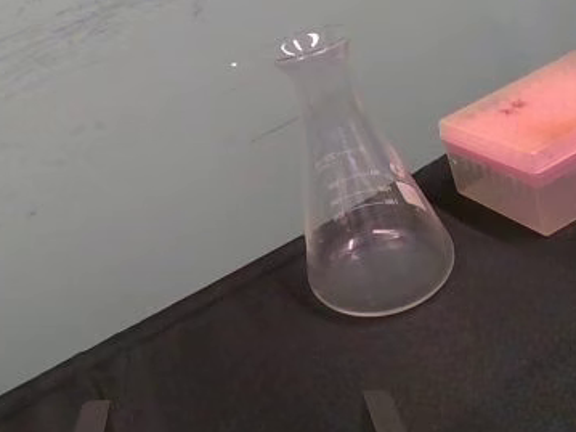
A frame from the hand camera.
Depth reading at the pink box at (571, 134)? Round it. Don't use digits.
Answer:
thirty-four centimetres
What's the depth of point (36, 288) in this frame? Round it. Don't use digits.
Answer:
sixty-one centimetres
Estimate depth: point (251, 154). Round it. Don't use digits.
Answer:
sixty-five centimetres
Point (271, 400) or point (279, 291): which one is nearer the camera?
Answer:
point (271, 400)
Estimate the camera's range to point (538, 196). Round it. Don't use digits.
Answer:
thirty-five centimetres
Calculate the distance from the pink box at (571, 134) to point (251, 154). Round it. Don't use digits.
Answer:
thirty-six centimetres
